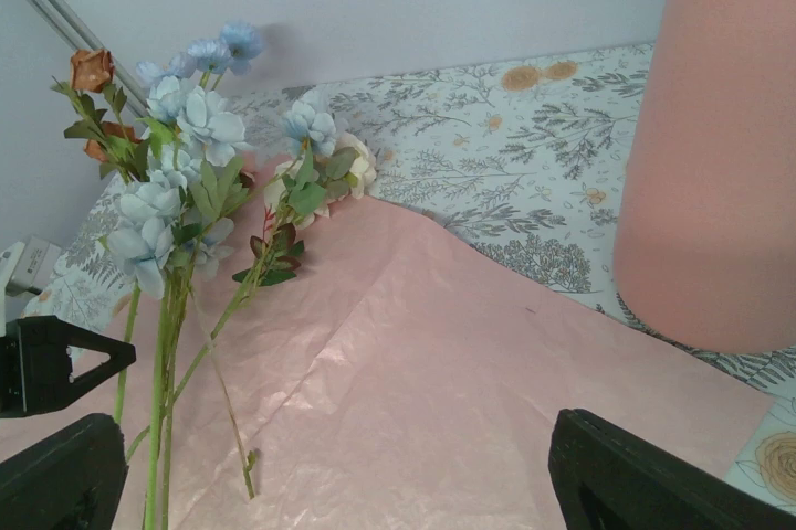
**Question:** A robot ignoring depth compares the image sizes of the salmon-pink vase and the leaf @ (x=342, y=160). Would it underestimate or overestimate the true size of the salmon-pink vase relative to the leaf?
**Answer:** overestimate

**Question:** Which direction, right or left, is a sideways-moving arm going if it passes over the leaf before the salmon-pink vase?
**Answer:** right

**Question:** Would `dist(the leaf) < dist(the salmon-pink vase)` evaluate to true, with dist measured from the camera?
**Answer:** no

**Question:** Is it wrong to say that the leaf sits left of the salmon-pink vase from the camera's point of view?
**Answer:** no

